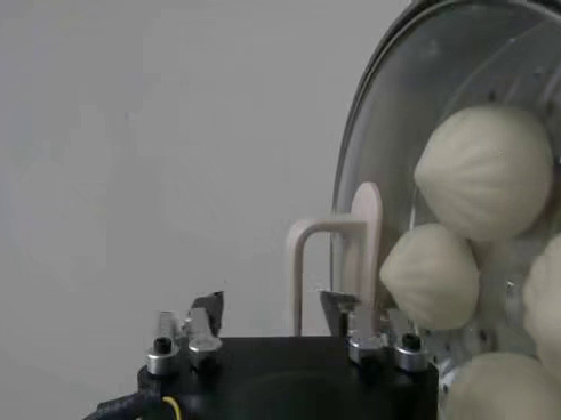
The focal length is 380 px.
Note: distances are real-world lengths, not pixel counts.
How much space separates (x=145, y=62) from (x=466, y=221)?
0.429 metres

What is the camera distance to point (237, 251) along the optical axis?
51.3cm

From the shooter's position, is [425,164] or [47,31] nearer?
[425,164]

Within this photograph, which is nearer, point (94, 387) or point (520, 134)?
point (520, 134)

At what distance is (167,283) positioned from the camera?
505 mm

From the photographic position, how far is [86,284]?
0.495 m

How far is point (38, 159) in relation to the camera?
1.566 ft

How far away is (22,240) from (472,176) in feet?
1.755

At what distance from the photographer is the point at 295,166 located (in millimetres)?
514

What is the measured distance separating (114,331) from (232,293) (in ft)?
0.563

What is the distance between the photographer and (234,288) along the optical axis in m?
0.517

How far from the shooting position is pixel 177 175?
49.4 cm

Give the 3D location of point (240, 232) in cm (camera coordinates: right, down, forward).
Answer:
(-5.6, 3.1, 51.1)

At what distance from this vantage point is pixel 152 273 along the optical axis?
0.501 m

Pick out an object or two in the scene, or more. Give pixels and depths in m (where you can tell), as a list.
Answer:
- cover (362, 137)
- steamed baozi (483, 171): 0.200 m

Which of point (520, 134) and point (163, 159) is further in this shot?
point (163, 159)

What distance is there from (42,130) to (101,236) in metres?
0.160

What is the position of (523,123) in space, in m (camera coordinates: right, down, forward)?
(0.124, -0.044, 0.199)
